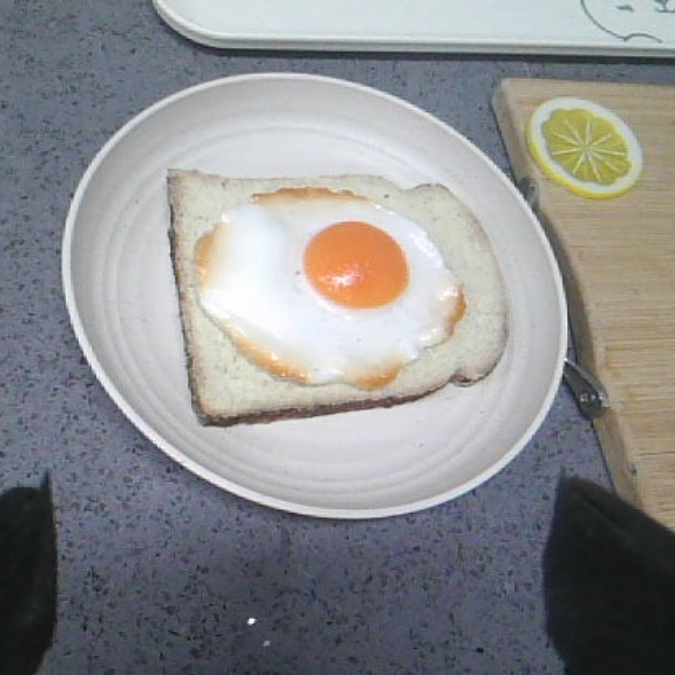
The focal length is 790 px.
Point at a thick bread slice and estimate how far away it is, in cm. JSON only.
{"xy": [230, 389], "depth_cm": 28.4}
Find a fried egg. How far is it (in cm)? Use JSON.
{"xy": [331, 290], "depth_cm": 30.3}
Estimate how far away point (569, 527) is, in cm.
9.6
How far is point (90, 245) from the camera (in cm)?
30.0
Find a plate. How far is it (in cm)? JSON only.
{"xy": [402, 458], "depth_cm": 29.8}
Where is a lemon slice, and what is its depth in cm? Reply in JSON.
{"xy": [580, 143], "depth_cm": 38.5}
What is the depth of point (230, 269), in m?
0.297
